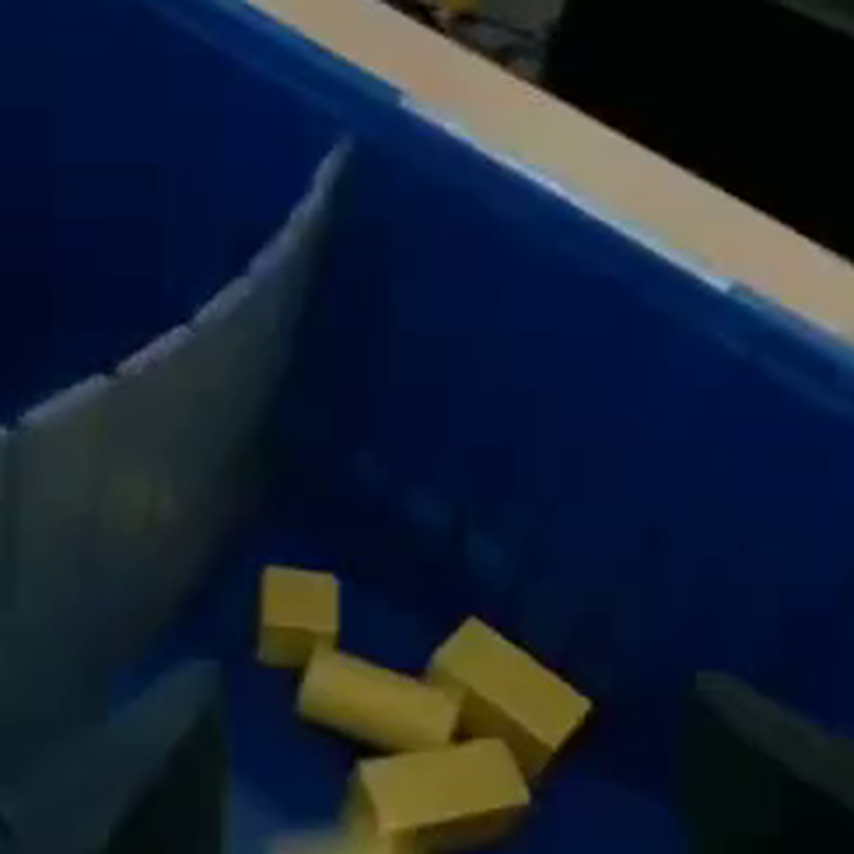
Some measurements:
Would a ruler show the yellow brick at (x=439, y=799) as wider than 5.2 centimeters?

no

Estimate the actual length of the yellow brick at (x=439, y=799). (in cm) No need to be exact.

6 centimeters

